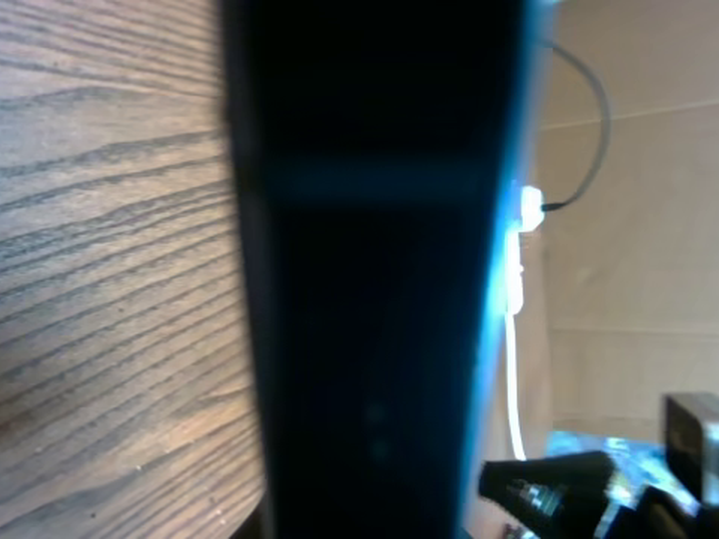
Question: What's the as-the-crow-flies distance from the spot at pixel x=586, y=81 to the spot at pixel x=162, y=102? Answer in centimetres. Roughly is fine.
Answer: Roughly 83 cm

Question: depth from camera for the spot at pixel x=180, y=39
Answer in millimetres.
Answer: Roughly 191 mm

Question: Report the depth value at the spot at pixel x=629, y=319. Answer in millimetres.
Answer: Roughly 854 mm

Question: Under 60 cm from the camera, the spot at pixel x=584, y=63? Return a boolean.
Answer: False

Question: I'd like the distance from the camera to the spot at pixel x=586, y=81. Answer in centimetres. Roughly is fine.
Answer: Roughly 82 cm

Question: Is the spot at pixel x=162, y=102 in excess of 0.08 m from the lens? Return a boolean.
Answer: True

